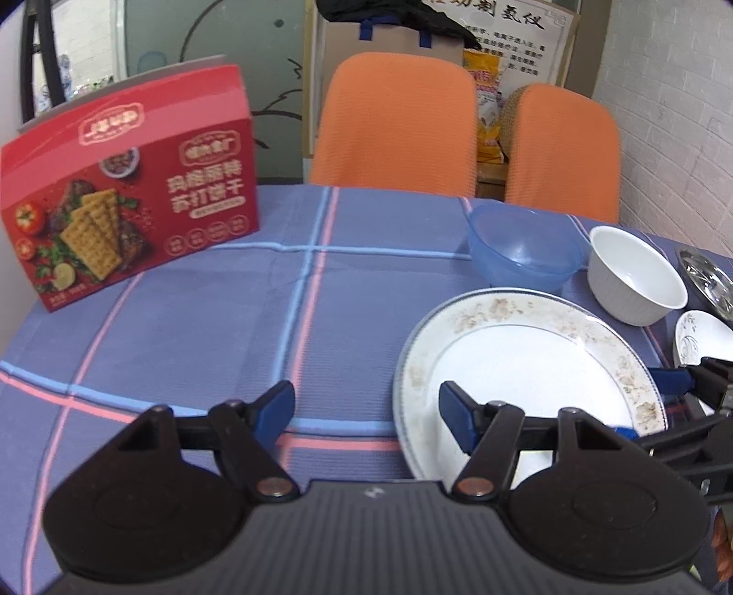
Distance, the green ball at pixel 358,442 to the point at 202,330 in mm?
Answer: Can't see any green ball.
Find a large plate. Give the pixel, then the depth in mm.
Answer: 527,366, 192 millimeters
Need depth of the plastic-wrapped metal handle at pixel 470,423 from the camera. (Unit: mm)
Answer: Not in this picture.
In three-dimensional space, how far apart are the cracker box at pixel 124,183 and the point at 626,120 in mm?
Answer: Approx. 1318 millimeters.
